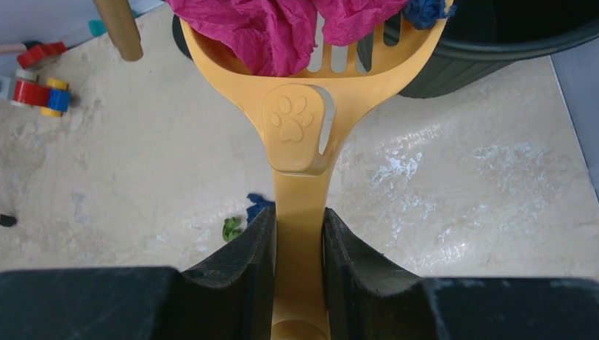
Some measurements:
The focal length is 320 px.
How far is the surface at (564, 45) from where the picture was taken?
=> Roughly 17.7 centimeters
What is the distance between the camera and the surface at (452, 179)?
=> Roughly 43.4 centimeters
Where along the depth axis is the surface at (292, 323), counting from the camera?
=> Roughly 12.2 centimeters
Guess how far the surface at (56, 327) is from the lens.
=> Roughly 3.1 centimeters
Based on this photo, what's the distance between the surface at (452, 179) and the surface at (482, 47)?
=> Roughly 28.6 centimeters
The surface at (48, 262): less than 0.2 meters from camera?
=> No
